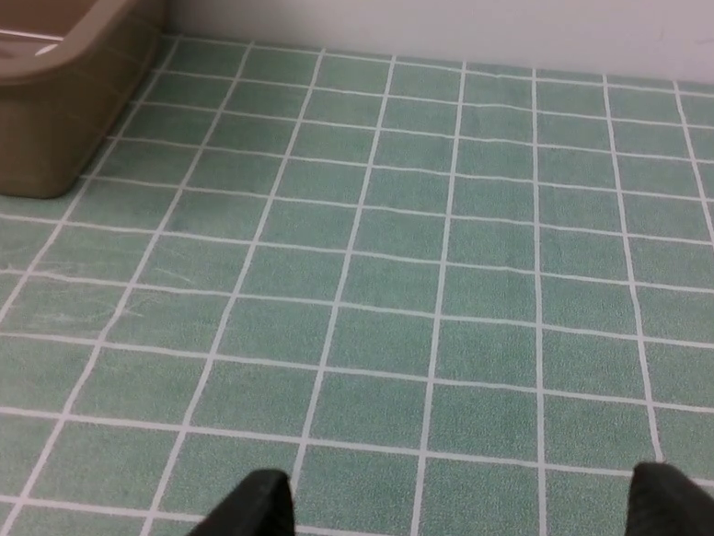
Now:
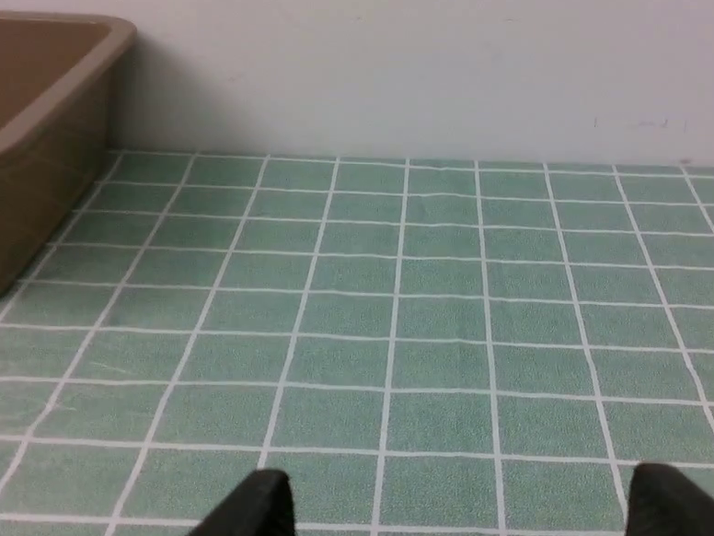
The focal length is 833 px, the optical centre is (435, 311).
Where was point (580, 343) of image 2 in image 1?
[626, 278]
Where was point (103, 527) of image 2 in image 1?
[174, 434]
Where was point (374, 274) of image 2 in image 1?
[427, 192]
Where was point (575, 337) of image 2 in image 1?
[622, 272]
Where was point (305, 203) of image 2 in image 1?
[360, 108]
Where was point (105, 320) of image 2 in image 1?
[167, 225]
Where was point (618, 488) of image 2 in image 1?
[652, 431]
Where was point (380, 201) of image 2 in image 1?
[435, 109]
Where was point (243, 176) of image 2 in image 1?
[298, 72]
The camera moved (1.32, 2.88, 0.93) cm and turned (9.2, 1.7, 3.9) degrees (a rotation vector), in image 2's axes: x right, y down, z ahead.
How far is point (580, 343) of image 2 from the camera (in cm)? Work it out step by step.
Match in image 1: (626, 278)
Lens distortion: small
Corrected for the turn = (626, 278) rotated by (-9.2, -1.7, -3.9) degrees = (603, 400)
Parallax in y = 400 − 343 = 57 px
Pixels from centre = 400 − 311 = 89 px
Depth = (focal length × move down − pixels from centre × move ahead) ÷ parallax = (833 × 2.88 − 89 × 0.93) ÷ 57 = (2399.04 − 82.77) ÷ 57 = 2316.27 ÷ 57 = 40.6 cm
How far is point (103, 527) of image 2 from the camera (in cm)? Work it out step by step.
Match in image 1: (174, 434)
Lens distortion: small
Corrected for the turn = (174, 434) rotated by (-9.2, -1.7, -3.9) degrees = (150, 597)
Parallax in y = 597 − 527 = 70 px
Pixels from centre = 597 − 311 = 286 px
Depth = (focal length × move down − pixels from centre × move ahead) ÷ parallax = (833 × 2.88 − 286 × 0.93) ÷ 70 = (2399.04 − 265.98) ÷ 70 = 2133.06 ÷ 70 = 30.5 cm
